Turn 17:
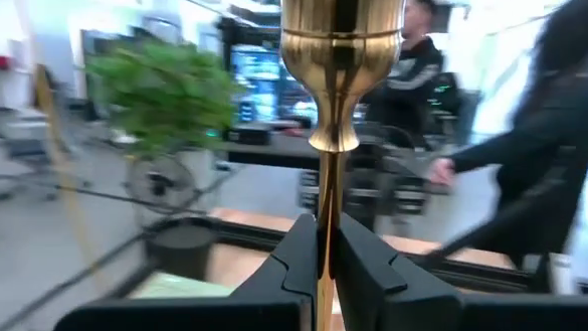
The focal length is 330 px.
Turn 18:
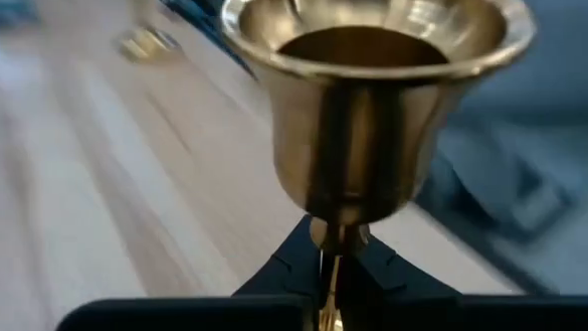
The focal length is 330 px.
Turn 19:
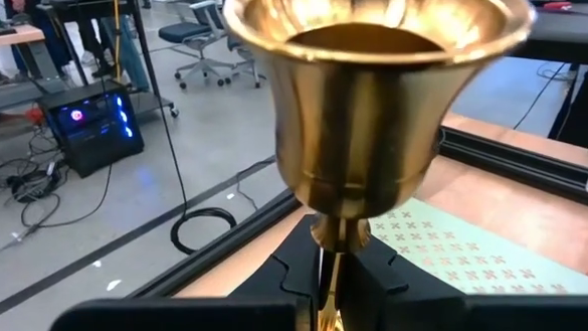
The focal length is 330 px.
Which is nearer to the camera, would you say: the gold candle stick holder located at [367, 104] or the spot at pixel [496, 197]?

gold candle stick holder located at [367, 104]

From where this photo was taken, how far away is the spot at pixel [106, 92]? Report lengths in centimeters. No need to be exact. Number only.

202

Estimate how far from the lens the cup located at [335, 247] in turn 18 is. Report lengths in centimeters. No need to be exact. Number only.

8

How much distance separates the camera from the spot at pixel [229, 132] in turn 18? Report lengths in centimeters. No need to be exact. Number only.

30

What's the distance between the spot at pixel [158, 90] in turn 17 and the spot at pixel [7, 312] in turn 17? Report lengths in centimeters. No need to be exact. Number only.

191

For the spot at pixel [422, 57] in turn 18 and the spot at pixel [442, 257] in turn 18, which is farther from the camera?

spot at pixel [442, 257] in turn 18

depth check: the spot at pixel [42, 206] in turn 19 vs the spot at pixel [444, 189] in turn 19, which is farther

spot at pixel [42, 206] in turn 19

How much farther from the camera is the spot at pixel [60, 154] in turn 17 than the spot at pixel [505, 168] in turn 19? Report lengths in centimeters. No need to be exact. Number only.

250

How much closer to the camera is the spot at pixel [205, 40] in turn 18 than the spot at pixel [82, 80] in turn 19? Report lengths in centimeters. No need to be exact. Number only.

186

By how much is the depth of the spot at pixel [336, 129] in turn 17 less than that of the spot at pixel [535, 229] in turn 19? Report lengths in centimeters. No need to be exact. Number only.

32

